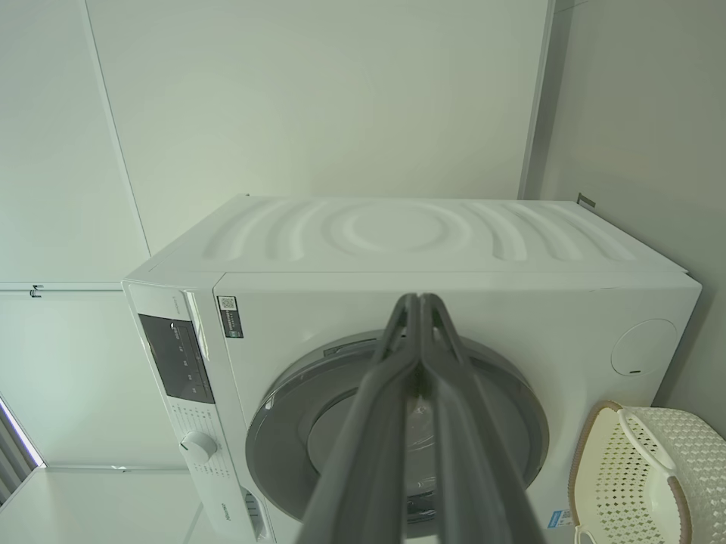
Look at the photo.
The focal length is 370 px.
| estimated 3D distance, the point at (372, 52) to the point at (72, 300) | 1.179 m |
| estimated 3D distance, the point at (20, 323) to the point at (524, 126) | 1.690 m |
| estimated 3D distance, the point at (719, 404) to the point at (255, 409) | 0.668 m |
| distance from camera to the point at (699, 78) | 0.502 m |
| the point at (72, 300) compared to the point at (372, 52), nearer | the point at (372, 52) |
